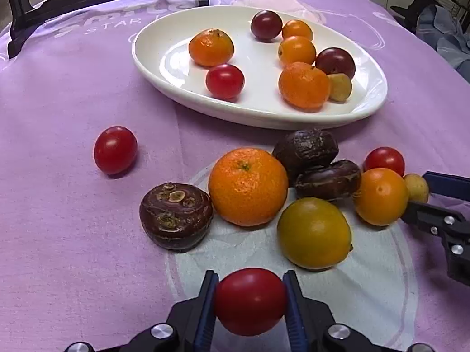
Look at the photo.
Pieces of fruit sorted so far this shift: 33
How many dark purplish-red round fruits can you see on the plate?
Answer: There are two dark purplish-red fruits on the plate.
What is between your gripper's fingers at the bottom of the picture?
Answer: It is a shiny, round red fruit that looks like a cherry tomato.
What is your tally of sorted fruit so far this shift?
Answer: 33 pieces of fruit
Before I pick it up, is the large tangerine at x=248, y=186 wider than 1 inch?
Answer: yes
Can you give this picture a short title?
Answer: Sorting fruit on a purple tablecloth
